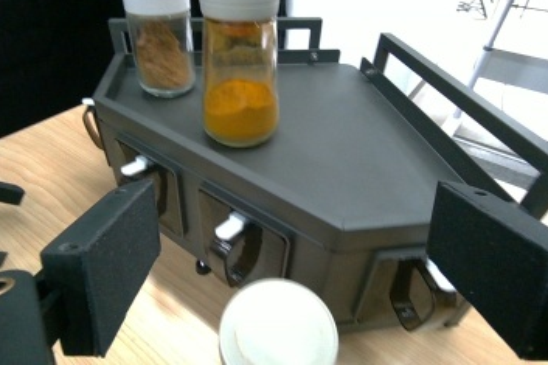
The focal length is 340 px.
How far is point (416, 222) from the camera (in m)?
0.186
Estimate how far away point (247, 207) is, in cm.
21.6
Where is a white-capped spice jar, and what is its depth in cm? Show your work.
Pixel: (278, 325)
Edges: (221, 321), (334, 321)
Span in the image = 334 - 221 = 113 px
Physical span ≈ 5.1 cm
Depth = focal length × physical span / span in the image = 340 × 5.1 / 113 = 15.3 cm
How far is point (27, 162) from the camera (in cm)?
42.7
